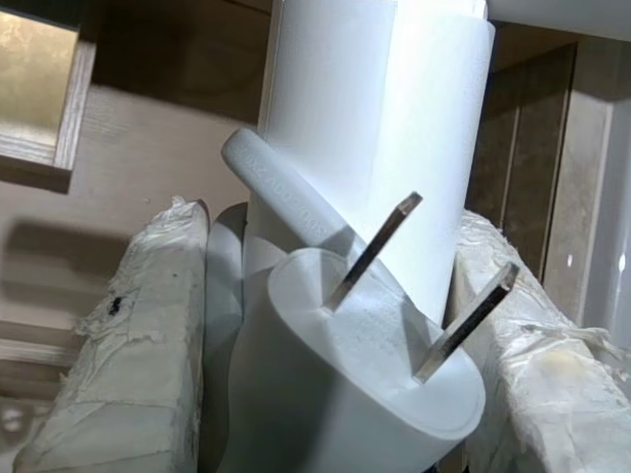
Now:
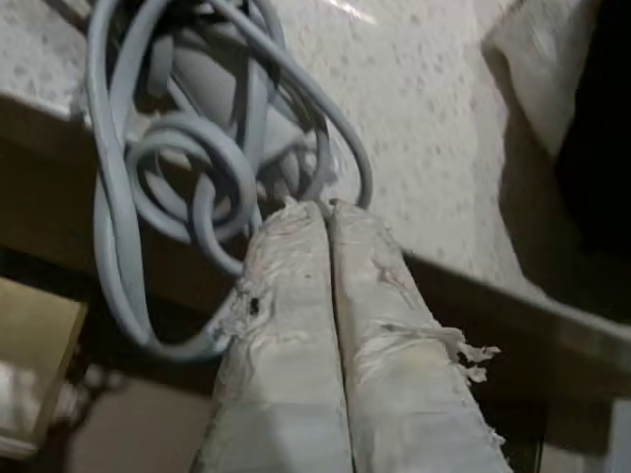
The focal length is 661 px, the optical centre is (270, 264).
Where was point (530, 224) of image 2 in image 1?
out of view
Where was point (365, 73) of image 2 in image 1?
out of view
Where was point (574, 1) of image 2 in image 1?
out of view
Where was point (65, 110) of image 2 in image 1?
out of view
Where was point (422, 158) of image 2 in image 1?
out of view
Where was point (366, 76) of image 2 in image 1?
out of view
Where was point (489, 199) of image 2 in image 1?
out of view
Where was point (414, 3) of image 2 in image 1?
out of view
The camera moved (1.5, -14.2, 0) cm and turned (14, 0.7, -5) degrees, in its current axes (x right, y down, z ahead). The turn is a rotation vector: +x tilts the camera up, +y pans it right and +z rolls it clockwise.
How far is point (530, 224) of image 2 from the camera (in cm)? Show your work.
Match in image 1: out of view, so can't triangulate
Depth ≈ 28.6 cm
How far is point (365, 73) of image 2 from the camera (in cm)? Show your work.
Match in image 1: out of view, so can't triangulate
Depth ≈ 26.3 cm
